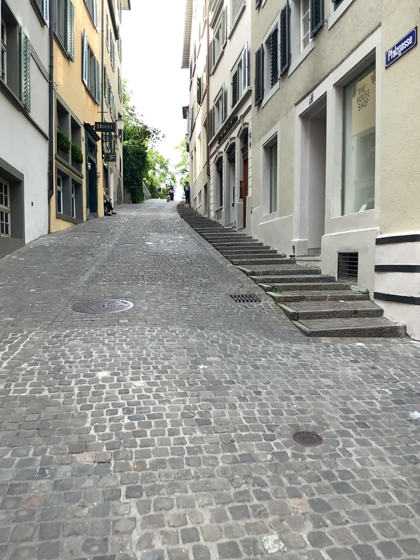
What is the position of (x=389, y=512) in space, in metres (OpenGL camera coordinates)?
(0.84, -1.11, -2.16)

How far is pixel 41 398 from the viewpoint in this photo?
10.4ft

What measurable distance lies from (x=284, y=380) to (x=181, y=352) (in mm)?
988

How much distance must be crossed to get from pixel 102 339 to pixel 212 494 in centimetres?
240

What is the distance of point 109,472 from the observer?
237 centimetres

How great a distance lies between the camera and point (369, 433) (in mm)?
2934

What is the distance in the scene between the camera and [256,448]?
267cm

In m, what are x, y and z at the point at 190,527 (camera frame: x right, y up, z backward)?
(-0.08, -1.09, -2.00)

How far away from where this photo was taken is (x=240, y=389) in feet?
11.4

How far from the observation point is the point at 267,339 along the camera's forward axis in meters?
4.76

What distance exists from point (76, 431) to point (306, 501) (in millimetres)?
1373

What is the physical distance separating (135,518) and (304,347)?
2875mm

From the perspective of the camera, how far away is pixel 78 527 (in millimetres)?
1967

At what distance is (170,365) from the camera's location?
386 cm

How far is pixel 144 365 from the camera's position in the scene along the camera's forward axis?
3822mm

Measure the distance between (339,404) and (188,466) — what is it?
1.36 meters

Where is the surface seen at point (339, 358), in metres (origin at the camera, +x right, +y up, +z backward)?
(1.22, -0.79, -4.35)

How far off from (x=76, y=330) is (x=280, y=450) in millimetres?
2581
